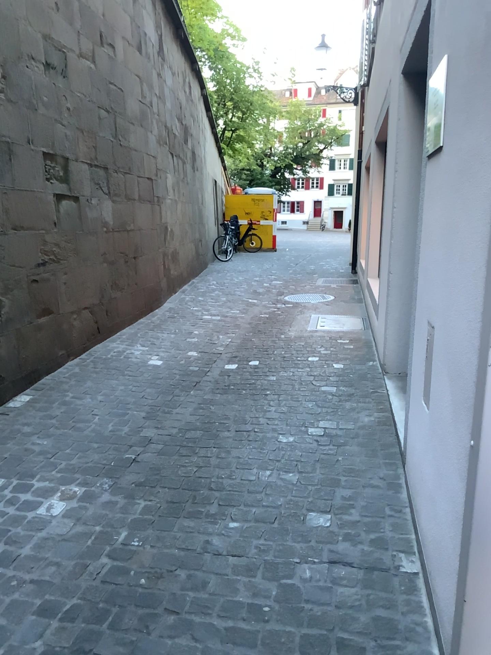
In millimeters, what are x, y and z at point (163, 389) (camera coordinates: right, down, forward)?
(-571, 485, 3855)

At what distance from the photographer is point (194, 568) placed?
1964 millimetres

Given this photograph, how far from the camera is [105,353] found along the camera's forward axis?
4656mm

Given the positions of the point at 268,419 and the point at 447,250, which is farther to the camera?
the point at 268,419

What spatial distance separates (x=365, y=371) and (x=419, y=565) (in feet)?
7.47

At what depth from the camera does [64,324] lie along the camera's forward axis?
437 centimetres

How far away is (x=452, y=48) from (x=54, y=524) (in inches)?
88.4

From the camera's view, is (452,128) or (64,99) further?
(64,99)

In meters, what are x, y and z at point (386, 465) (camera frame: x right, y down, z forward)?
(0.69, 0.71, 2.66)

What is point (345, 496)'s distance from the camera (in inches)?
94.2

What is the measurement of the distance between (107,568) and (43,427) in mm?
1417

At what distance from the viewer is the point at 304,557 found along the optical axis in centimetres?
199

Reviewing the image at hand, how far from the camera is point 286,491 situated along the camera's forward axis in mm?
2463

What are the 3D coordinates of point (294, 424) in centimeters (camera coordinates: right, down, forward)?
(29, 61, 319)

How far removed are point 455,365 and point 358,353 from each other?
3.06m

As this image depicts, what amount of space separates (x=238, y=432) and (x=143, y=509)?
2.89 feet

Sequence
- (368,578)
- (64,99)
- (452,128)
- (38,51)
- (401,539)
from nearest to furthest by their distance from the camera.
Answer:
(452,128) < (368,578) < (401,539) < (38,51) < (64,99)

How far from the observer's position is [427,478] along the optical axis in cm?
185

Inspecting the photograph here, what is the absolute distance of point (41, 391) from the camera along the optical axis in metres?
3.78

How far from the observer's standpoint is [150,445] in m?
2.98

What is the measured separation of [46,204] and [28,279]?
62 cm

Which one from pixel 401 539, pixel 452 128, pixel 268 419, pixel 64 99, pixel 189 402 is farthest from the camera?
pixel 64 99
